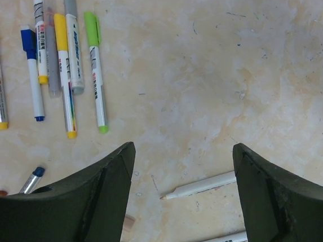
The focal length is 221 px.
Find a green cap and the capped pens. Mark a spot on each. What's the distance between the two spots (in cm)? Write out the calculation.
Green cap: at (92, 27), depth ≈ 25.3 cm
Capped pens: at (65, 64), depth ≈ 24.7 cm
Difference across the image ≈ 5.2 cm
Depth difference = 25.3 − 24.7 = 0.6 cm
Straight-line distance = √(difference across the image² + depth difference²) = √(5.2² + 0.6²) = 5.2 cm
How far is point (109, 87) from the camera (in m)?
0.259
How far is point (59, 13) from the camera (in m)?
0.248
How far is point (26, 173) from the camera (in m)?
0.247
